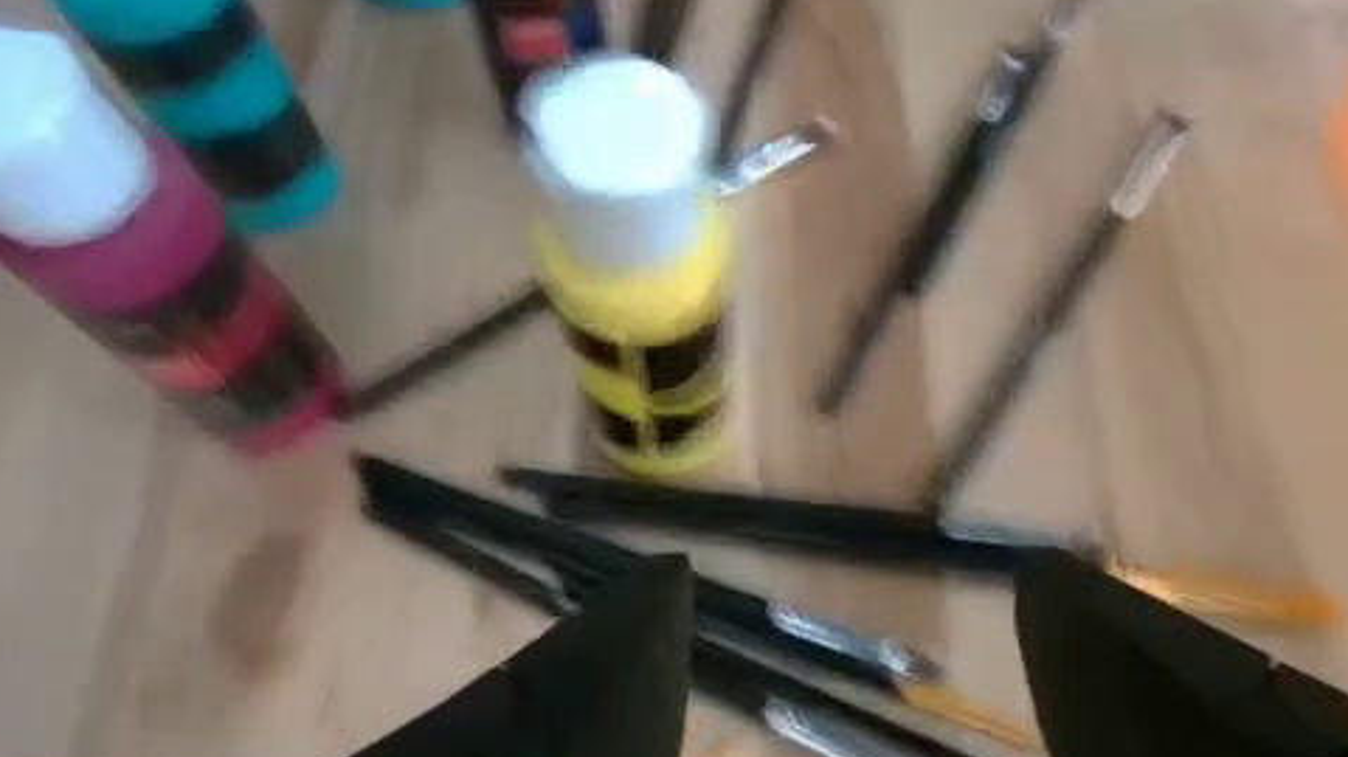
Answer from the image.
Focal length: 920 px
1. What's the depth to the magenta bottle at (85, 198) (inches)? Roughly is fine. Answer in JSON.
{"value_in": 6}
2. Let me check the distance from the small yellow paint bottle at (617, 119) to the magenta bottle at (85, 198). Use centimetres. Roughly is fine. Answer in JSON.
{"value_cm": 9}
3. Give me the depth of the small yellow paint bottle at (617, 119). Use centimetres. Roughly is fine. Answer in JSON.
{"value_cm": 14}
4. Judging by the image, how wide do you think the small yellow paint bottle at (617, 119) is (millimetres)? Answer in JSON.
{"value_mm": 33}
